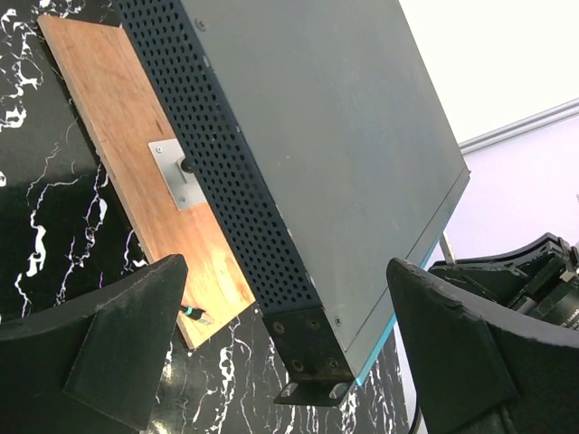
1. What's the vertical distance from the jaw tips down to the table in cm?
I'd estimate 31.4 centimeters.
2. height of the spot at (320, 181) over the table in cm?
Its height is 31.0 centimeters.
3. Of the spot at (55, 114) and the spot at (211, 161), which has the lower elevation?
It's the spot at (55, 114).
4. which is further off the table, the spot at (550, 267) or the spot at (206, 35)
The spot at (550, 267) is higher.
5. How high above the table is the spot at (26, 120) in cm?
Its height is 0.0 centimeters.
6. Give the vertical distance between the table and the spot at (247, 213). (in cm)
It's 29.0 centimeters up.
